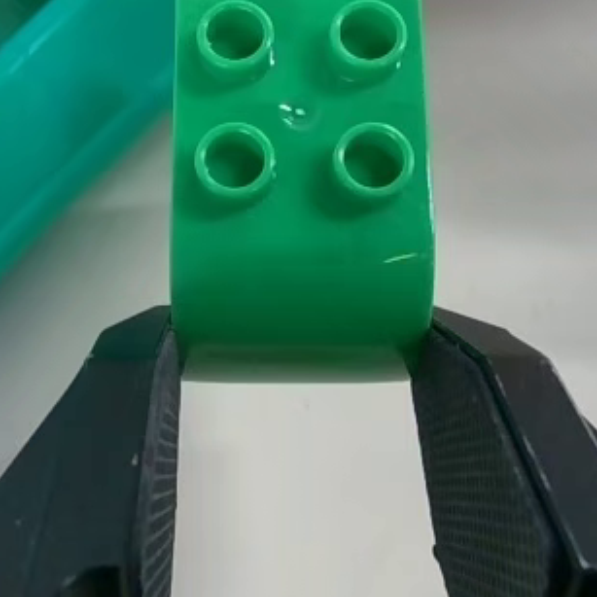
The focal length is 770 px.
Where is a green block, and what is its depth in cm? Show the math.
Pixel: (300, 168)
Opposite edges: (174, 163), (430, 163)
Apparent size = 430 - 174 = 256 px
True size ≈ 2.9 cm
Depth = focal length · true size / apparent size = 770 · 2.9 / 256 = 8.7 cm
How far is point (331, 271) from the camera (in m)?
0.086
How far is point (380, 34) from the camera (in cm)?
9.1
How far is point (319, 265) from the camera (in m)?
0.086
